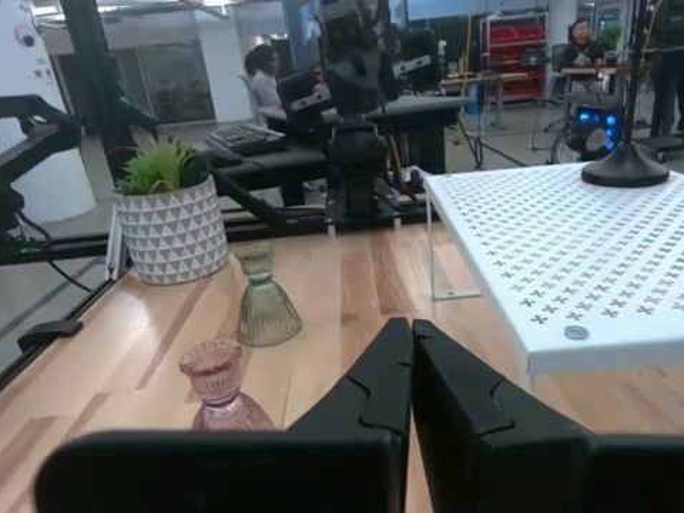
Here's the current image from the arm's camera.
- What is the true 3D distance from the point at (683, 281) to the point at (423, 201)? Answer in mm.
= 599
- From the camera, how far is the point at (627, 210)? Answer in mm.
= 315
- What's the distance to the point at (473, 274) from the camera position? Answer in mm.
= 267
